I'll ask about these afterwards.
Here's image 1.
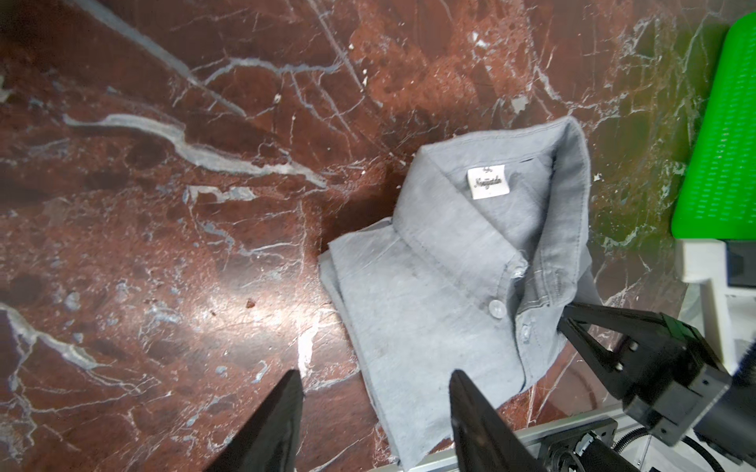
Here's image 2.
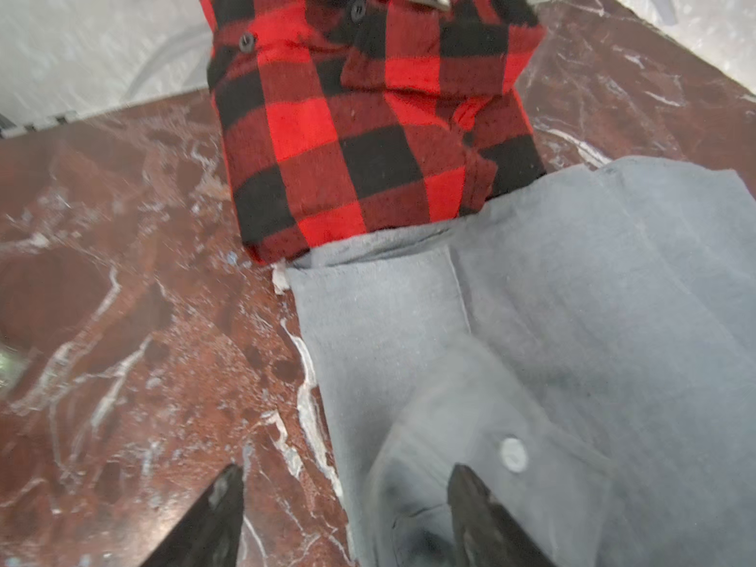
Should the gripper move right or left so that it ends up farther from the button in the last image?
Right
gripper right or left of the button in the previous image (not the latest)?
Left
